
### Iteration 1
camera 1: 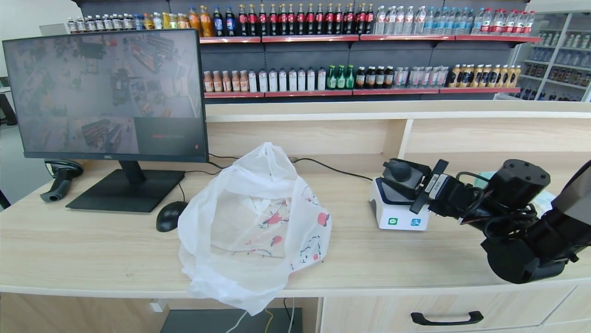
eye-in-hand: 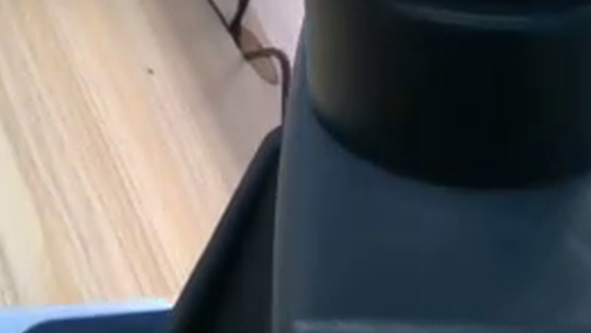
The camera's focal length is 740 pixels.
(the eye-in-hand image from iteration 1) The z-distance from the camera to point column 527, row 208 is 0.069m.

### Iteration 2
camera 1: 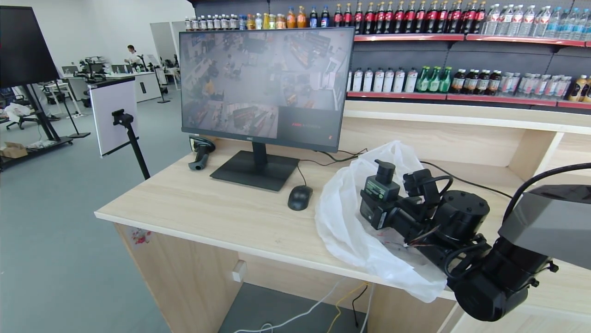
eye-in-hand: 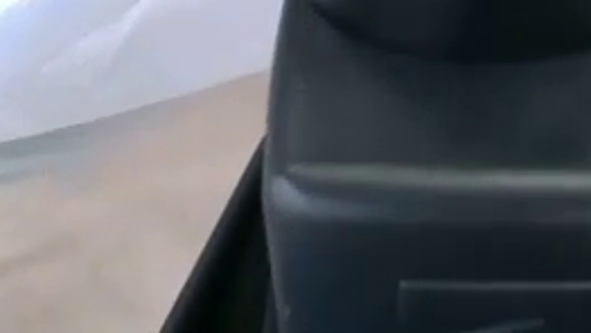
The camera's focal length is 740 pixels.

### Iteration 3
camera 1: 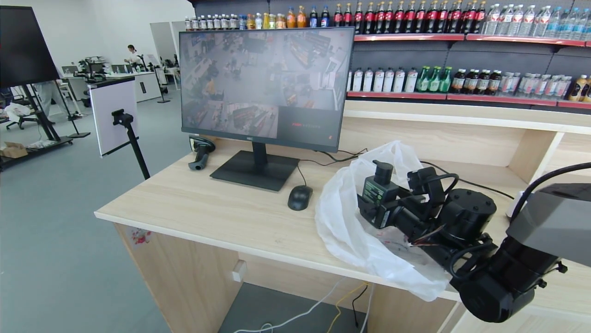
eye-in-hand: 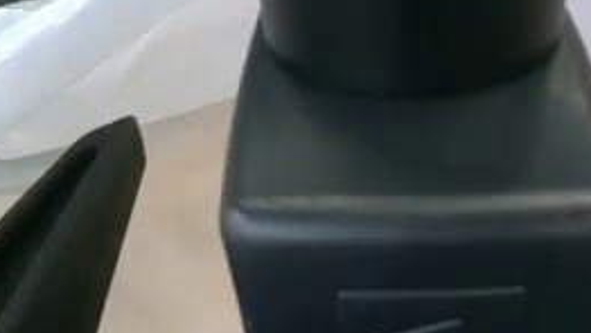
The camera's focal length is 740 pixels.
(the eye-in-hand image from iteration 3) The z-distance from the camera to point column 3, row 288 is 0.093m.
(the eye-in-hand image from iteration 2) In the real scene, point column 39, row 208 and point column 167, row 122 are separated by 0.051m, point to point.
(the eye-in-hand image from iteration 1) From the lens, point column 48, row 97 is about 0.269m away.
